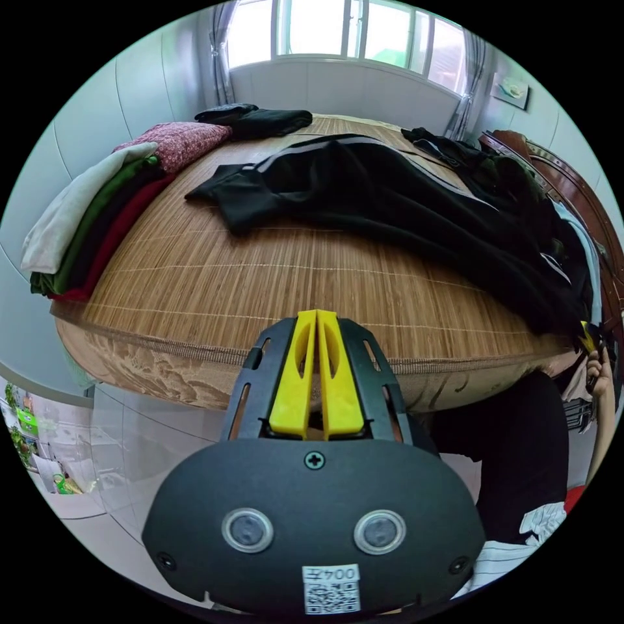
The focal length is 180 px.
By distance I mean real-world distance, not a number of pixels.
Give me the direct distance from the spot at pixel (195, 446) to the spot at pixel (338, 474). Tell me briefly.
Estimated: 0.975 meters.
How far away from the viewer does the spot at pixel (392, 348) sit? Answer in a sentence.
The spot at pixel (392, 348) sits about 0.192 meters away.
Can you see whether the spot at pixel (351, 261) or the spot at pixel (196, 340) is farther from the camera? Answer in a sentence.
It's the spot at pixel (351, 261).
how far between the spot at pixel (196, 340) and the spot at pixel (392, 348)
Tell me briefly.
Roughly 0.221 meters.
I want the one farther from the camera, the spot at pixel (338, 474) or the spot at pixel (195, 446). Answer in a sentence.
The spot at pixel (195, 446), it's more distant.
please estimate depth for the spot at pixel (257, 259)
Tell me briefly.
Around 0.232 meters.
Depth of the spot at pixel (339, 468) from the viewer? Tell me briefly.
About 0.045 meters.
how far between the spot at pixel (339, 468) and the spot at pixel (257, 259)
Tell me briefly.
Roughly 0.241 meters.
